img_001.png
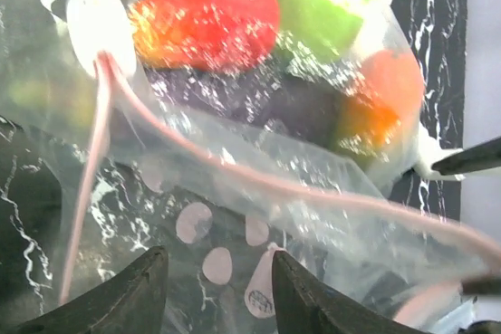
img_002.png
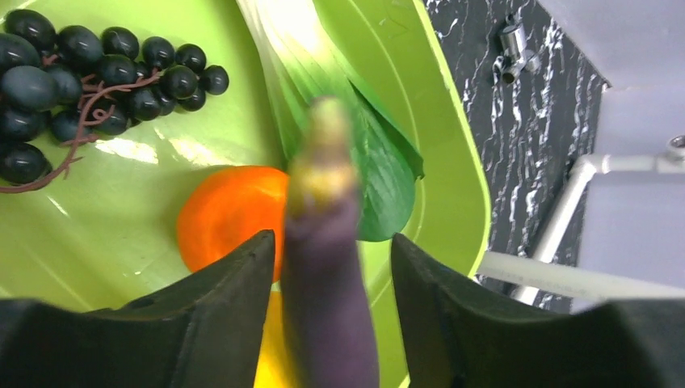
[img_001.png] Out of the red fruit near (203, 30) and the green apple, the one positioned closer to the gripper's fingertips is the red fruit.
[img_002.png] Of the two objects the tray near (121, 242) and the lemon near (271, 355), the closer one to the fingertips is the lemon.
